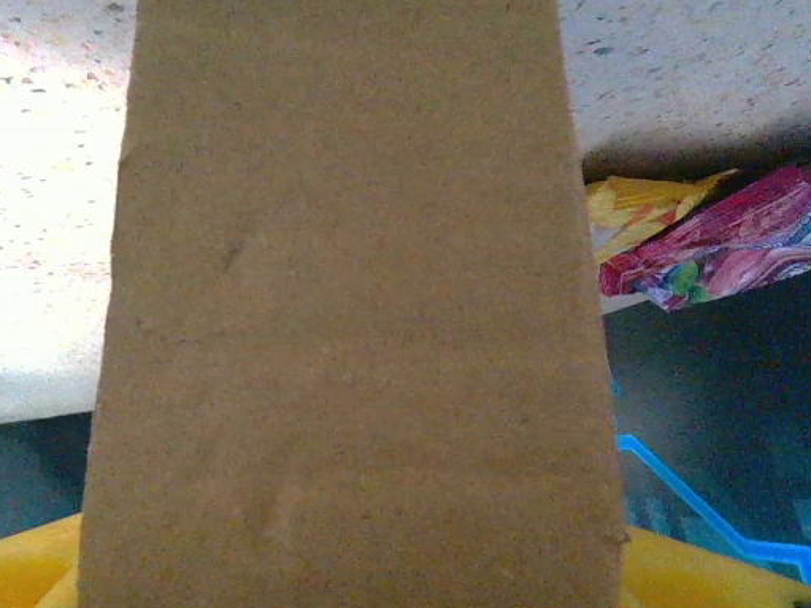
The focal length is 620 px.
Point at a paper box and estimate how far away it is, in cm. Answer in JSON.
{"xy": [346, 302], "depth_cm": 6.1}
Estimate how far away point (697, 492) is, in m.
0.623
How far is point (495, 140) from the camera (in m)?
0.064
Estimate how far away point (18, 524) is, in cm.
76.2
